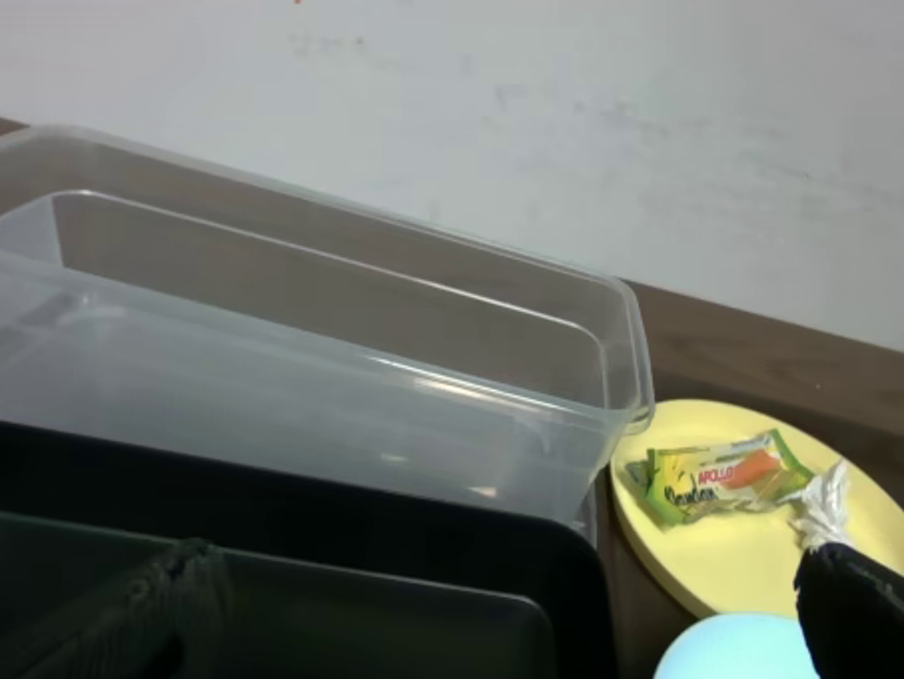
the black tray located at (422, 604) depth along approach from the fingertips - 125 mm.
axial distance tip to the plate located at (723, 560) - 181 mm.
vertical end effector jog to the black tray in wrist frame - 143 mm down.
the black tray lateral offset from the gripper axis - 38 mm left.
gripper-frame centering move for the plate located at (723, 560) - 108 mm right and 172 mm down.
